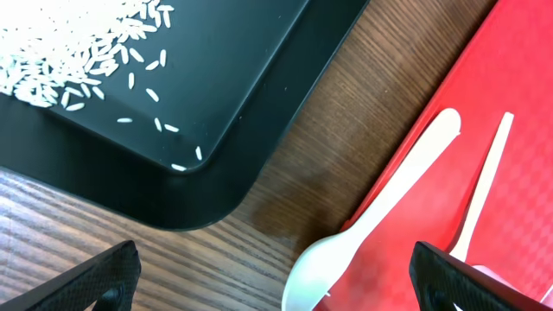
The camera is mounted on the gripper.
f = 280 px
**Question:** If the gripper moves 1 cm in the direction it points, is it still short of the black tray seen at 58,152, or not? True or false?
**Answer:** true

**Question:** Distance from the jaw tips to the white spoon seen at 321,264 along the approach axis?
**Answer:** 3.8 cm

**Question:** In the tool frame, what's the up-or-down component of the offset to the white spoon seen at 321,264 from the tool axis?
**Answer:** down: 4.5 cm

**Question:** How far away along the pointing direction is the red tray seen at 498,82 from the gripper fingertips?
**Answer:** 12.0 cm

